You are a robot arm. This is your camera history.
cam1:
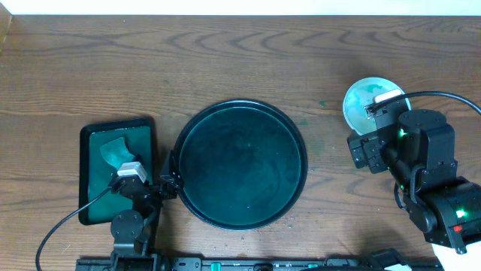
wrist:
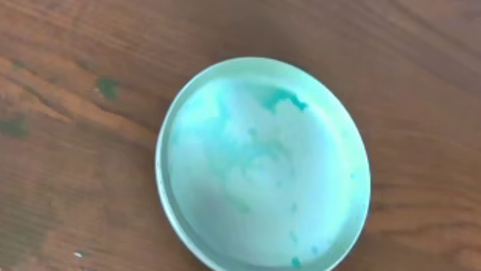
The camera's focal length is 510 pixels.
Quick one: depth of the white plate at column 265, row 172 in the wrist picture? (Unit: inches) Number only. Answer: 16.6
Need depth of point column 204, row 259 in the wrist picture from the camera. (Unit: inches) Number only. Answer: 14.5
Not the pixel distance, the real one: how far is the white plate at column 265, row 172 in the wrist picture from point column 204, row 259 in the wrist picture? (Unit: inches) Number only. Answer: 3.7
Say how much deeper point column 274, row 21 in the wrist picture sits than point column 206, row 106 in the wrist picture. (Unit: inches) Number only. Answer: 3.3
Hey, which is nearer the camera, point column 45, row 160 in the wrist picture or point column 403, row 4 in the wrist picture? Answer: point column 45, row 160 in the wrist picture
